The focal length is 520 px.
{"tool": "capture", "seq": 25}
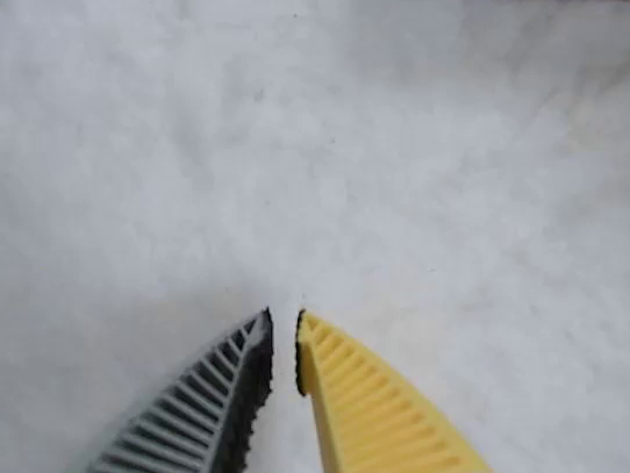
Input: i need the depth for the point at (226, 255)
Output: 185 millimeters.
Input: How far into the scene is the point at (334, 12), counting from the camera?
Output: 197 millimeters.
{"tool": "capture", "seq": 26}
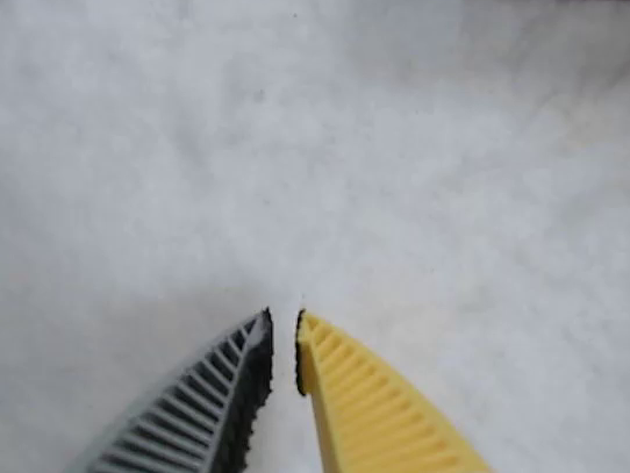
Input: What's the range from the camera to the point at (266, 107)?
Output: 195 millimeters.
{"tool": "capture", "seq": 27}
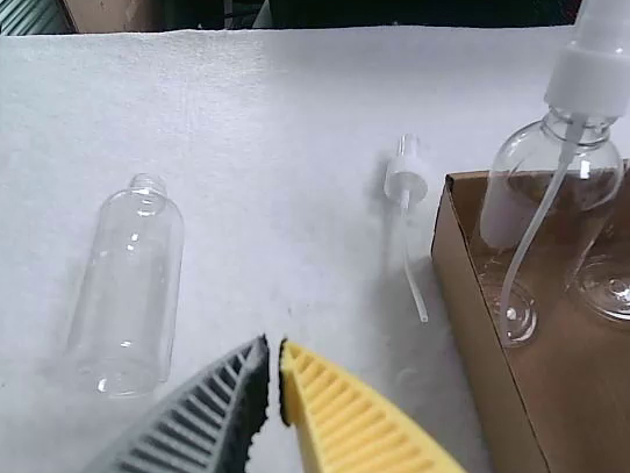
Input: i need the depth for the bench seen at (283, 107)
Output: 363 millimeters.
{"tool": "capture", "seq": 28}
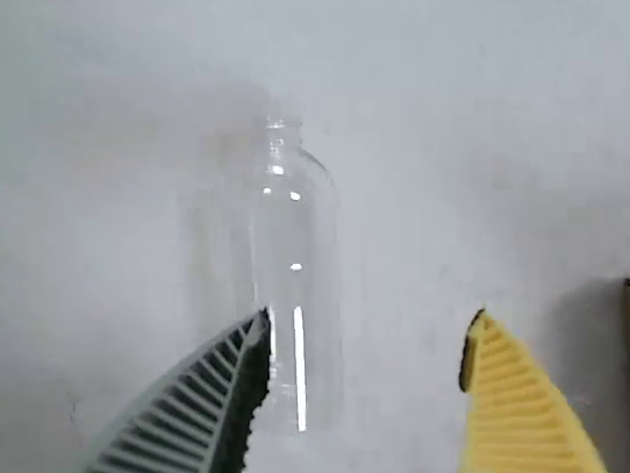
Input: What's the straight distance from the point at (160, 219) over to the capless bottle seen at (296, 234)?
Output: 55 millimeters.
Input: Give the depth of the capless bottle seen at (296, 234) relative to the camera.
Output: 210 millimeters.
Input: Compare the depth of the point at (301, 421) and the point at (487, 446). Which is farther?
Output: The point at (301, 421).
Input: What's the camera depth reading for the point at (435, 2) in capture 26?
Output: 196 millimeters.
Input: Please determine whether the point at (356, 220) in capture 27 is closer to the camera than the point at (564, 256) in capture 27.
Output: No.
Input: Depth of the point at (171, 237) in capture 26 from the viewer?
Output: 187 millimeters.
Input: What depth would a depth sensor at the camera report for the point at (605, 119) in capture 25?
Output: 192 millimeters.
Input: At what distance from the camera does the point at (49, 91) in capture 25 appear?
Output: 193 millimeters.
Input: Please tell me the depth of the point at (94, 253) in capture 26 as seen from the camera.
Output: 185 millimeters.
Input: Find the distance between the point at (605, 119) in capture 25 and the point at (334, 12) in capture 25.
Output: 106 millimeters.
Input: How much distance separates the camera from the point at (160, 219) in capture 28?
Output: 210 millimeters.
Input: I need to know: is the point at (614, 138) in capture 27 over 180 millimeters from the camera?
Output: Yes.
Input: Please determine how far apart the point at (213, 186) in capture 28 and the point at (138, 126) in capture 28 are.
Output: 37 millimeters.
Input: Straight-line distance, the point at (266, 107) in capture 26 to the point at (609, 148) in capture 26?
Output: 126 millimeters.
